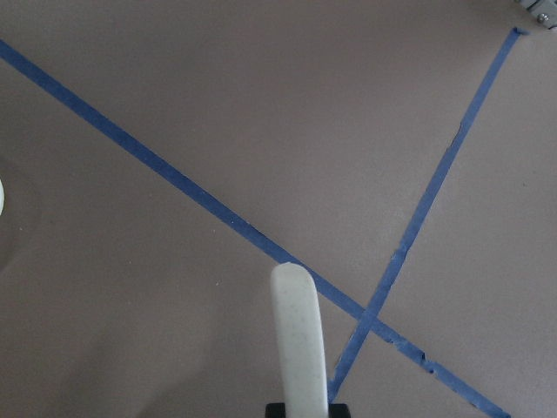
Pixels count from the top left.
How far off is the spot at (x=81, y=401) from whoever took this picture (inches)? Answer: 8.5in
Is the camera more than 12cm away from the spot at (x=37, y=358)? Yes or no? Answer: Yes
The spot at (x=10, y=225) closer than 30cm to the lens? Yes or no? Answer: Yes
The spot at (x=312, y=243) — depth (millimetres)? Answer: 281mm
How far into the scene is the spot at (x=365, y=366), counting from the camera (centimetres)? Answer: 26.7cm
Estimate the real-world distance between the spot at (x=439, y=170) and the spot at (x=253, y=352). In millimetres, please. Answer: 206mm
